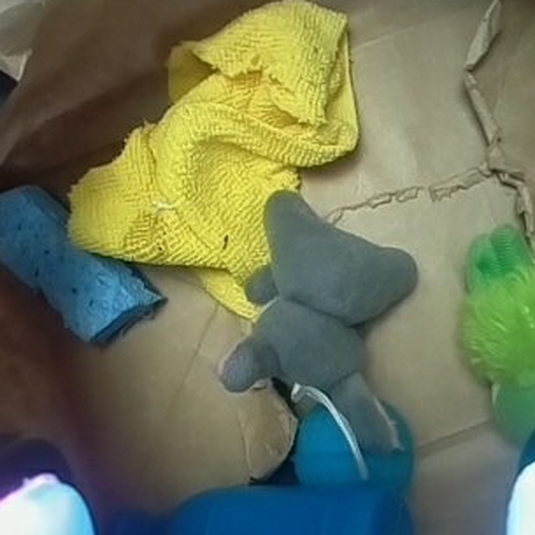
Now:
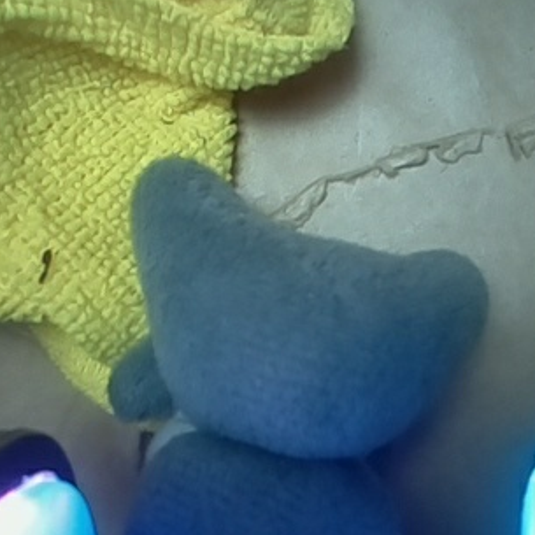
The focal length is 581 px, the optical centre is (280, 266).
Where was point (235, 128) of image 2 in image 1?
[299, 182]
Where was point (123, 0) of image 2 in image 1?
[260, 128]
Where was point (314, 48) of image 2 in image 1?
[341, 150]
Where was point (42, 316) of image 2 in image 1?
[220, 264]
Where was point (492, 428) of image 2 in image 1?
[418, 329]
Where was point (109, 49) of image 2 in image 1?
[247, 146]
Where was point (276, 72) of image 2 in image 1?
[323, 160]
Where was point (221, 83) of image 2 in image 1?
[298, 163]
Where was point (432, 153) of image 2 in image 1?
[393, 197]
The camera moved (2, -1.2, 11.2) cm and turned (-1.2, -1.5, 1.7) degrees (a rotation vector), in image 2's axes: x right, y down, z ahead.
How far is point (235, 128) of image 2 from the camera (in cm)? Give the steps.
In image 1: (299, 182)
Lens distortion: small
With the camera's turn undone = (299, 182) rotated by (1.2, 1.5, -1.7) degrees = (312, 169)
Disparity in x = 312 − 235 = 77 px
Pixels from centre = 312 − 280 = 32 px
Depth = (focal length × move right − pixels from centre × move ahead) / disparity = (581 × 2 − 32 × 11.2) / 77 = (1162 − 358.4) / 77 = 803.6 / 77 = 10.4 cm
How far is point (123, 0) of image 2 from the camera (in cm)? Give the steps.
In image 1: (260, 128)
Lens distortion: small
With the camera's turn undone = (260, 128) rotated by (1.2, 1.5, -1.7) degrees = (271, 116)
Disparity in x = 271 − 123 = 148 px
Pixels from centre = 271 − 280 = -9 px
Depth = (focal length × move right − pixels from centre × move ahead) / disparity = (581 × 2 − (-9) × 11.2) / 148 = (1162 − (-100.8)) / 148 = 1262.8 / 148 = 8.5 cm
